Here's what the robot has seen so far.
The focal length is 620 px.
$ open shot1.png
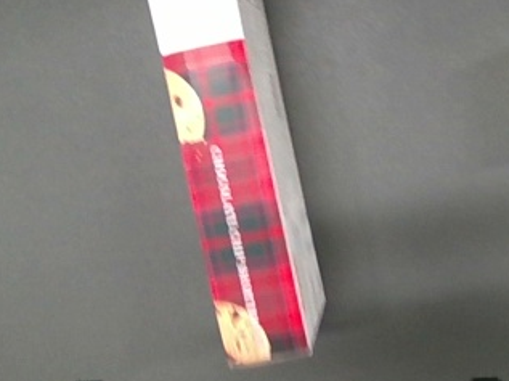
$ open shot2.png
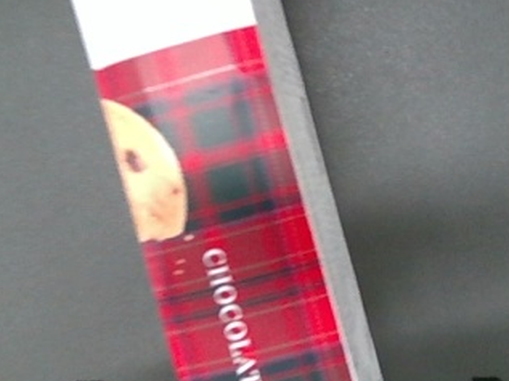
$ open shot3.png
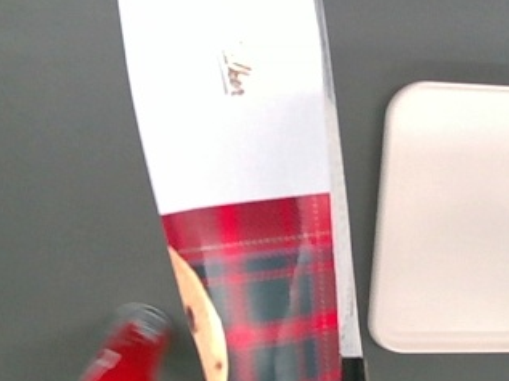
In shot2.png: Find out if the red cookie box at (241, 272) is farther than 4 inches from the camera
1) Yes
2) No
1
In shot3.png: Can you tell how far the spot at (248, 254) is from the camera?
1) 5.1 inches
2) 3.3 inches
1
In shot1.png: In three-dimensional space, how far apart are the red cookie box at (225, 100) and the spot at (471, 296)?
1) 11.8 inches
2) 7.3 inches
2
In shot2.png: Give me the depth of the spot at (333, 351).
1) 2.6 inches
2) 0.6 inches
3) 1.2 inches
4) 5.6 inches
4
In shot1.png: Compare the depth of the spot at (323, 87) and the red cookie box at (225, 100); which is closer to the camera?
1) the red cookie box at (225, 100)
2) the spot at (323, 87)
1
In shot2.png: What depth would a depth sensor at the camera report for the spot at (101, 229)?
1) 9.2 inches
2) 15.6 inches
1
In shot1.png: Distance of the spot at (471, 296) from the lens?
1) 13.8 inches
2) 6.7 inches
1
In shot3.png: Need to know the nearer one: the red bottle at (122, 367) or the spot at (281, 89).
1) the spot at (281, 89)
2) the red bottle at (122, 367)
1
